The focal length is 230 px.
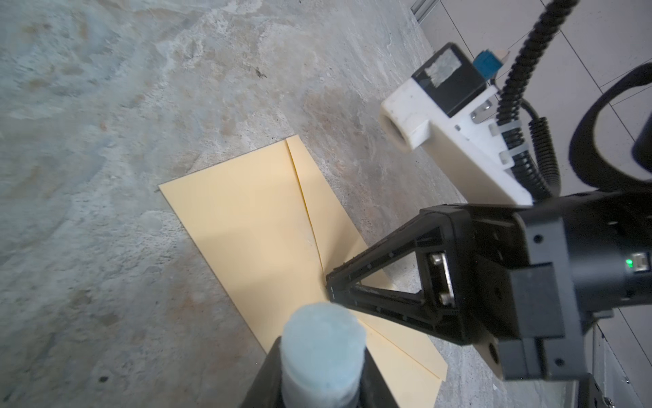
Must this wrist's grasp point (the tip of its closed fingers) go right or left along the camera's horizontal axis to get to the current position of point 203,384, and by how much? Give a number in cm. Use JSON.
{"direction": "left", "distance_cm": 5.1}

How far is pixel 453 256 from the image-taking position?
0.117 metres

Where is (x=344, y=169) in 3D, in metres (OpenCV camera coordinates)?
(0.028, -0.041, 0.214)

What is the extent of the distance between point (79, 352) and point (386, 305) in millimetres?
146

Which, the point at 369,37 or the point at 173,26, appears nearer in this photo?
the point at 173,26

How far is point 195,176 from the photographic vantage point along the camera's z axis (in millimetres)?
137

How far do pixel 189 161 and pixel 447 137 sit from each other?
0.480 ft

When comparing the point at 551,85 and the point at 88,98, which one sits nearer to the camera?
the point at 88,98

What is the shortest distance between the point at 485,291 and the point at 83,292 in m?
0.181

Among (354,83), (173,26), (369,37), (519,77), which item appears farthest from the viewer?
(369,37)

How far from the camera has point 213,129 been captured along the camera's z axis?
0.508ft

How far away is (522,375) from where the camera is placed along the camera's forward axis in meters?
0.093

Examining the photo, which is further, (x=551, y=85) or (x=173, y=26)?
(x=551, y=85)

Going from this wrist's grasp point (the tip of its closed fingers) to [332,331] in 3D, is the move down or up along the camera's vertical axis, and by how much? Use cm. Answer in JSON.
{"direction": "up", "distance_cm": 2.1}

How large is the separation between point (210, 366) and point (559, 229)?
15.8 centimetres

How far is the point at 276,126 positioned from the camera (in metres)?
0.186

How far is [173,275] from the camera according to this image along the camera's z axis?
115mm

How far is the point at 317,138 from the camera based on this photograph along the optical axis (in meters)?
0.208

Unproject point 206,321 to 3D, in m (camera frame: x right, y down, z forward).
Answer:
(-0.055, 0.049, 0.116)

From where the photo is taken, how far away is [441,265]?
0.404 feet

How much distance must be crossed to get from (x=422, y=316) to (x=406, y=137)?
0.094 metres

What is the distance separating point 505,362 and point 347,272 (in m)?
0.081

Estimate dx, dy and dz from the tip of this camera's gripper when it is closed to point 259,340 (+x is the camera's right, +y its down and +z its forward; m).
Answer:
(-0.029, 0.012, 0.031)

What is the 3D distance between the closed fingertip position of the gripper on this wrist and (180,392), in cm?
6.3

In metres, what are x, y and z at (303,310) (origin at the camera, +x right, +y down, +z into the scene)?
(-0.004, 0.026, 0.069)

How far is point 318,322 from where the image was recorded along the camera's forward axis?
0.216ft

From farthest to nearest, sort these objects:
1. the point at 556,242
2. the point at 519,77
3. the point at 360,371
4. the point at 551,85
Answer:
1. the point at 551,85
2. the point at 519,77
3. the point at 556,242
4. the point at 360,371
